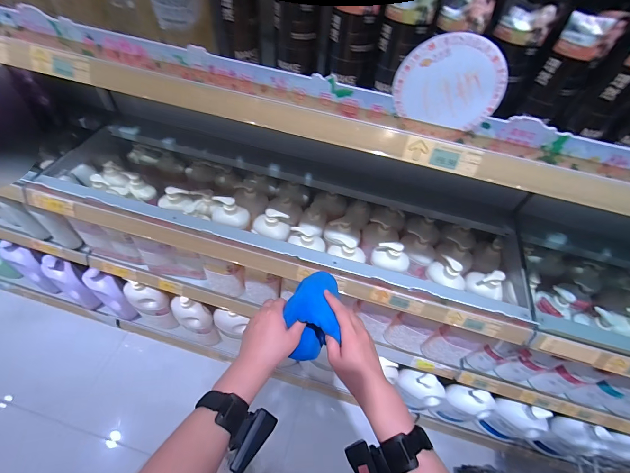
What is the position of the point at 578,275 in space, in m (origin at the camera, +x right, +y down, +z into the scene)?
(0.752, 0.110, 0.875)

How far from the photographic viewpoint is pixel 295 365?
1.157 metres

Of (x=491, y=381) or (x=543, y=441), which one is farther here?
(x=543, y=441)

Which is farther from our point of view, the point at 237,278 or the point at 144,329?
the point at 144,329

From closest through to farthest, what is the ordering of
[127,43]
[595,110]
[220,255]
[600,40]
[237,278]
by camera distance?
[600,40]
[595,110]
[127,43]
[220,255]
[237,278]

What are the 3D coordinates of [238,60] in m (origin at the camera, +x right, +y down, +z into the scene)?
(-0.112, -0.259, 0.451)

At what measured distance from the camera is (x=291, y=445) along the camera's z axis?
1146 mm

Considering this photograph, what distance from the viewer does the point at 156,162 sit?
1.013 m

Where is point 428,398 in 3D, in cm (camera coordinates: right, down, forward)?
(36.7, 52.2, 98.6)

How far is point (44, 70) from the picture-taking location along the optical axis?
534mm

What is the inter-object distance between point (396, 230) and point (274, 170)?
1.294 feet

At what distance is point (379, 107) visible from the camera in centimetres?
44.5

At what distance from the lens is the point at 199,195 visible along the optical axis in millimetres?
899

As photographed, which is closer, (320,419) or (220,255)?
(220,255)

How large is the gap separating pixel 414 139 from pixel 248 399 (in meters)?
0.422

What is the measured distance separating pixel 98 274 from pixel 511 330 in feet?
3.981

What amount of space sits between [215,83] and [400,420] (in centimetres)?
55.0

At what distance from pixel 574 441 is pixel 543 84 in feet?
3.714

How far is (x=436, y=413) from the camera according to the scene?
42.73 inches

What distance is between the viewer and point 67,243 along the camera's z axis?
969mm

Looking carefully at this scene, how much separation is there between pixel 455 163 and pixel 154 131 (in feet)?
2.775

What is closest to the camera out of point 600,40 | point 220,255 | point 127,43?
point 600,40

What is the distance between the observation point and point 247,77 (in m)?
0.464
